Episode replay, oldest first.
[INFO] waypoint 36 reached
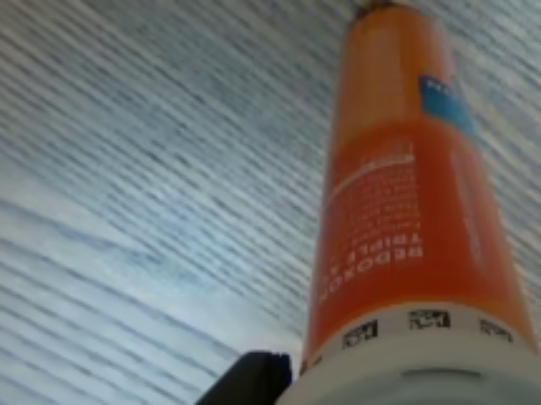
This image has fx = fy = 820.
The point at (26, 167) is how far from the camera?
Its depth is about 22 centimetres.
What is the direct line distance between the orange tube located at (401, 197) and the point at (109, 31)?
roughly 12 centimetres
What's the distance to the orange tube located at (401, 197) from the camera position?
11 centimetres from the camera.
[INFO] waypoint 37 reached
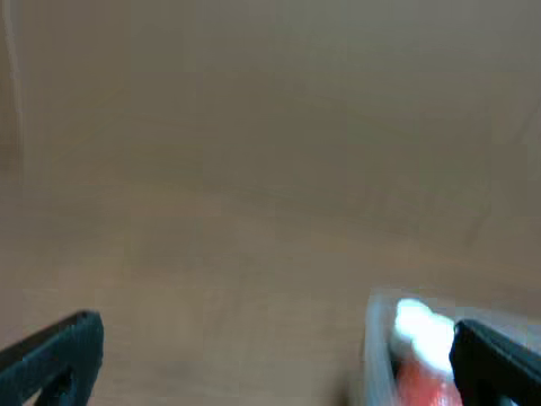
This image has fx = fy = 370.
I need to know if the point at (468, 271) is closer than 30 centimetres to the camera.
no
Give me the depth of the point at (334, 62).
I'd say 54 centimetres.
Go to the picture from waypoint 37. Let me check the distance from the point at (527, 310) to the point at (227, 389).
Roughly 43 centimetres.
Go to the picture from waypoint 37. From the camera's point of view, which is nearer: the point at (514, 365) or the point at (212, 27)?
The point at (514, 365) is nearer the lens.
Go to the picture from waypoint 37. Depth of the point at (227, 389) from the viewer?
Approximately 32 centimetres.
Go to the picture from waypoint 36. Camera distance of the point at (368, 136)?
13 centimetres.
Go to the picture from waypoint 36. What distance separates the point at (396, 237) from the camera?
About 10 centimetres.
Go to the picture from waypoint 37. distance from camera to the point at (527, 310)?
Somewhere near 50 centimetres.
